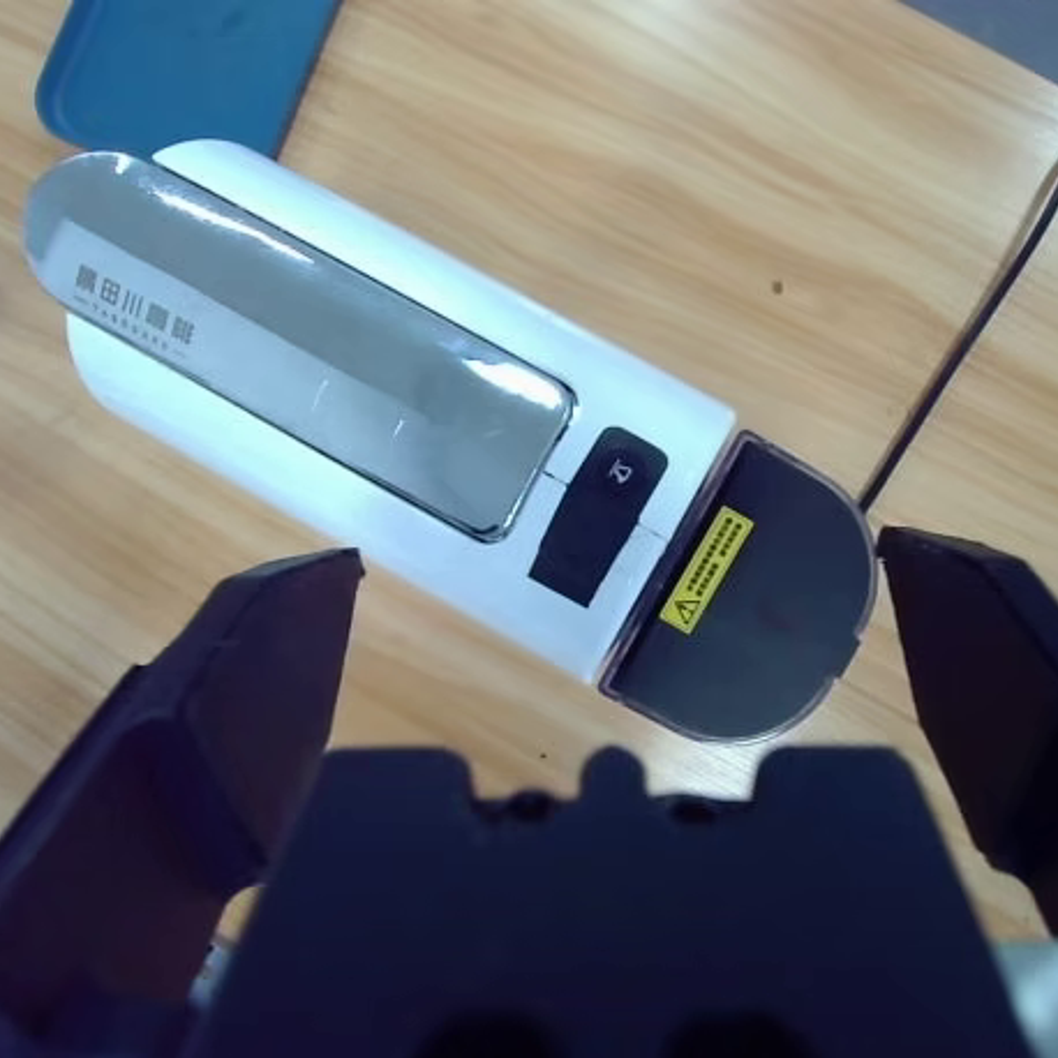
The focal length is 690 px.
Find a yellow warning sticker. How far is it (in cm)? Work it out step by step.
Location: (712, 560)
Endpoints: (674, 624), (739, 512)
Apparent span = sqrt((739 - 674)^2 + (624 - 512)^2) = 129 px
Physical span ≈ 4.5 cm
Depth = focal length * physical span / apparent span = 690 * 4.5 / 129 = 24.1 cm
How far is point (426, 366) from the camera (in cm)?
19.0
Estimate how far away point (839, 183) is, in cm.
40.3
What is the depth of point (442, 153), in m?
0.42
